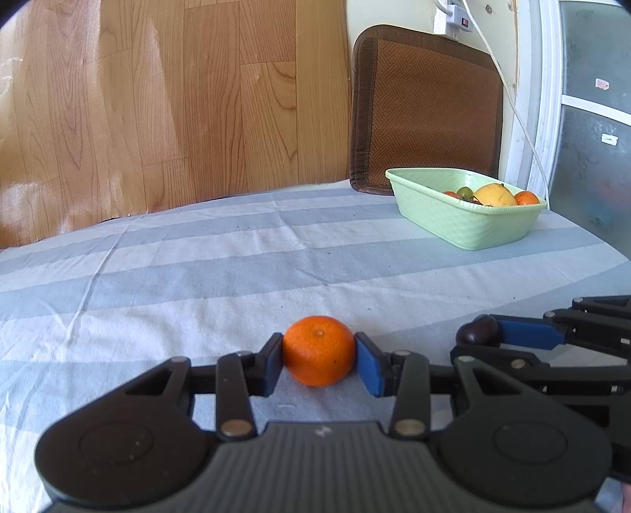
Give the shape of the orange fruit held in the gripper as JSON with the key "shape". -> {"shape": "round"}
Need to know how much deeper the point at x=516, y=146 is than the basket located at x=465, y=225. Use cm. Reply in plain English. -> Behind the basket located at x=465, y=225, at a greater camera distance, sits the point at x=516, y=146, by 30cm.
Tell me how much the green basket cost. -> Can't tell from the photo.
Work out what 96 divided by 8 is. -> 12
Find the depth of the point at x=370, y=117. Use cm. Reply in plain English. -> Looking through the camera, the point at x=370, y=117 is about 45cm away.
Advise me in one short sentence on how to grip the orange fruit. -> Hold it gently around its middle so that it isn't squashed.
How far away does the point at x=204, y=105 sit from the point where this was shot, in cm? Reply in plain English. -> Looking through the camera, the point at x=204, y=105 is about 38cm away.
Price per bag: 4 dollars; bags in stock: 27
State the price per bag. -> 4 dollars
